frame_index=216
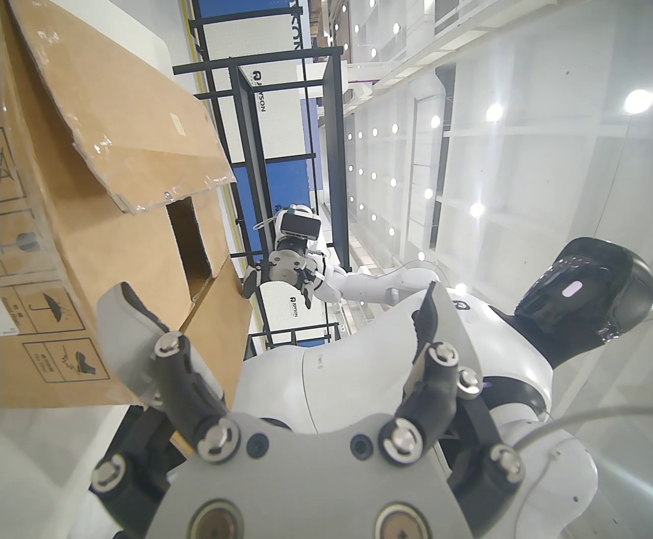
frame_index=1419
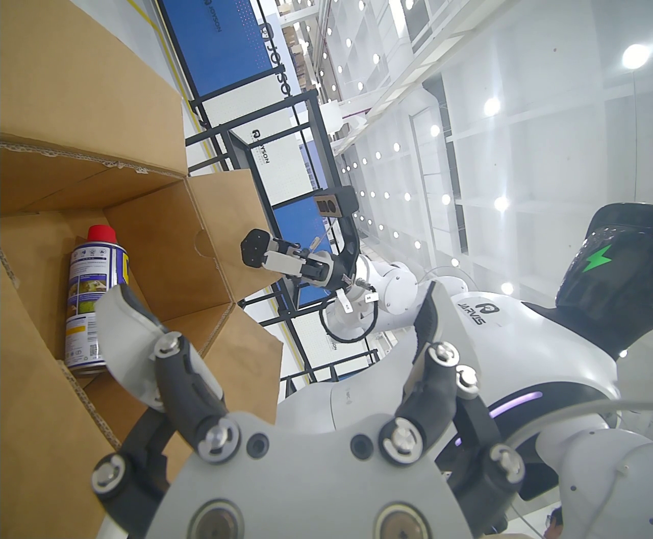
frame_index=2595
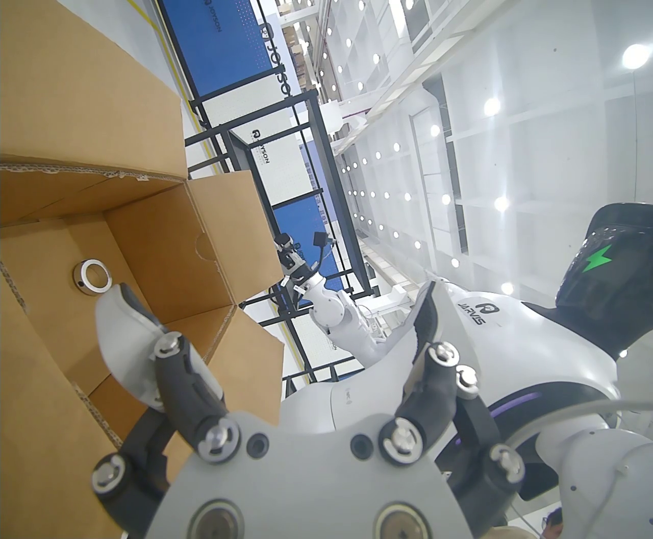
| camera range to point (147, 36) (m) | 2.08 |
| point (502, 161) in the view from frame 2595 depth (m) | 4.17 |
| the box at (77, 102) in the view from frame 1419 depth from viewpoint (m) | 0.18 |
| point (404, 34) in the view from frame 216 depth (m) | 4.67 |
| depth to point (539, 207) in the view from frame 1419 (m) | 3.94 |
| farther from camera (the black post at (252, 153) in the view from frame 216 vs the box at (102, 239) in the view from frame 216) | black post |
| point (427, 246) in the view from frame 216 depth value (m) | 6.00 |
